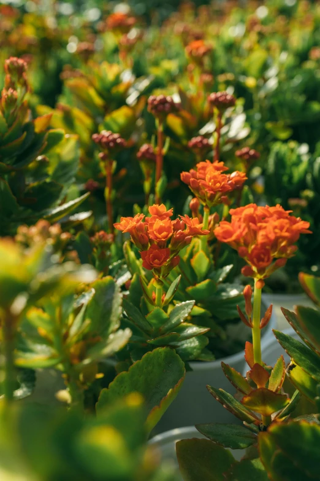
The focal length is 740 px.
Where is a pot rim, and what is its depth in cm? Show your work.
Location: (237, 355)
Opposite edges: (192, 370), (276, 325)
Apparent span = sqrt((276 - 192)**2 + (370 - 325)**2) = 95 px
Real span ~ 6.6 cm
Depth = focal length * real span / apparent span = 740 * 6.6 / 95 = 51.4 cm
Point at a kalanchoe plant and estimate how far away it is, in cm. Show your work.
Location: (156, 300)
Opposite edges: (155, 205), (165, 345)
Apparent span = sqrt((165 - 155)**2 + (345 - 205)**2) = 140 px
Real span ~ 8.1 cm
Depth = focal length * real span / apparent span = 740 * 8.1 / 140 = 42.8 cm
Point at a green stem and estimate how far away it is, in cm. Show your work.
Location: (257, 325)
Opposite edges: (256, 281), (258, 363)
Apparent span = sqrt((258 - 256)**2 + (363 - 281)**2) = 82 px
Real span ~ 4.4 cm
Depth = focal length * real span / apparent span = 740 * 4.4 / 82 = 39.7 cm
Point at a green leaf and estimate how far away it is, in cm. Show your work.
Location: (148, 383)
Opposite edges: (97, 411), (183, 364)
Apparent span = sqrt((183 - 97)**2 + (411 - 364)**2) = 98 px
Real span ~ 5.3 cm
Depth = focal length * real span / apparent span = 740 * 5.3 / 98 = 40.0 cm
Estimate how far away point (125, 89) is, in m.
0.697
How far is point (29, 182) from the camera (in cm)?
52.3
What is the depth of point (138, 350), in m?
0.457
